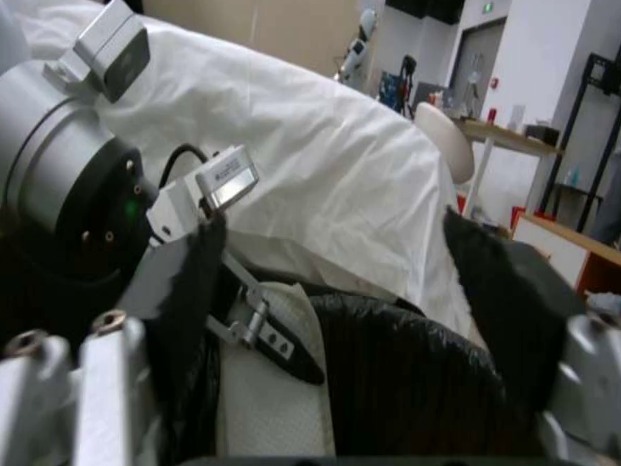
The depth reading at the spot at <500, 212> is 3.731 meters.
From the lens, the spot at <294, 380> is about 0.256 meters away.
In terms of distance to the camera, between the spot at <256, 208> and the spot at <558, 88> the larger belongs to the spot at <558, 88>.
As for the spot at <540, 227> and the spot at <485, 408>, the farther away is the spot at <540, 227>.
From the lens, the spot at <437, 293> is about 0.482 meters away.
